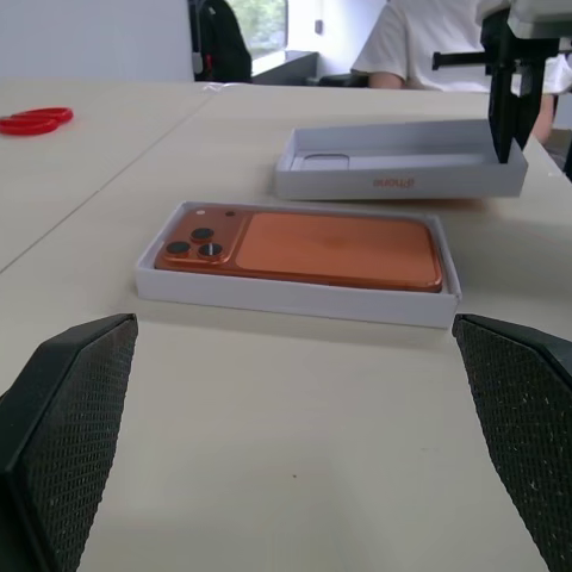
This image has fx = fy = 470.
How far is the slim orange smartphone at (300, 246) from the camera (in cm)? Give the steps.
Actual size ≈ 15.5 cm
Edges: (171, 234), (439, 259)
Size in the image = √((439 - 171)² + (259 - 234)²) = 269 px
Distance from the camera = focal length · actual size / size in the image = 470 · 15.5 / 269 = 27.1 cm
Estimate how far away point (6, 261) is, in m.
0.30
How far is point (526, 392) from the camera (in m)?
0.08
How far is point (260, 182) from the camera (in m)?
0.40
